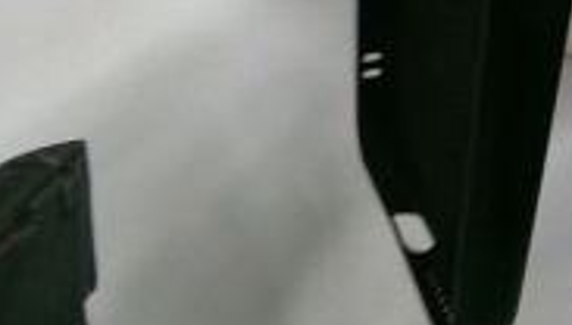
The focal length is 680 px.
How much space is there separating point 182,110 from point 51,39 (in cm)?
7.2

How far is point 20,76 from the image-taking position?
10.73 inches

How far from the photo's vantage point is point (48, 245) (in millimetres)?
78

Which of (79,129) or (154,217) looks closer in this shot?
(154,217)

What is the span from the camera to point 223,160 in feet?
0.819

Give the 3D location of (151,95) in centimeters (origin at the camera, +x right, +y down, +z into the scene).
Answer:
(-5.4, -2.7, 26.9)

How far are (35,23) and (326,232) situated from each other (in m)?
0.162

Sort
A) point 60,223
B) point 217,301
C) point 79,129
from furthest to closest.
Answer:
point 79,129 > point 217,301 > point 60,223

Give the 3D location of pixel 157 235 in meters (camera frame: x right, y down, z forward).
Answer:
(-0.043, 0.025, 0.228)

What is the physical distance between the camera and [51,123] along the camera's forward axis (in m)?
0.258

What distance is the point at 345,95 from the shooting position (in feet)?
0.899

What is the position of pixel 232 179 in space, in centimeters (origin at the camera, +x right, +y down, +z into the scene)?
(-1.9, 0.6, 24.4)

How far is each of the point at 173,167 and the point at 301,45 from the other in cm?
8.4

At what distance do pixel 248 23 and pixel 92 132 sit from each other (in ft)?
0.288

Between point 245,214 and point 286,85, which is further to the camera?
point 286,85

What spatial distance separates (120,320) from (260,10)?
6.23 inches

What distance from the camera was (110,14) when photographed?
0.301 meters

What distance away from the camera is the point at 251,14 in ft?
0.997

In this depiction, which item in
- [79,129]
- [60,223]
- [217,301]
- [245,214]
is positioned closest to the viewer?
[60,223]

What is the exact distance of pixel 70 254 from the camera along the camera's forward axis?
0.083 meters

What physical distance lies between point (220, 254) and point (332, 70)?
100mm

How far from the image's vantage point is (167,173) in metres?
0.245
